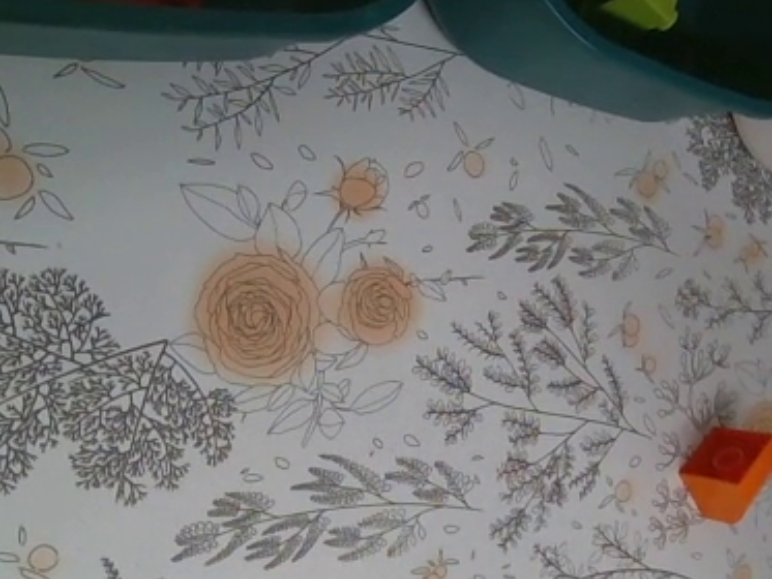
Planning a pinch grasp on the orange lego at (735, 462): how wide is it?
3.2 centimeters
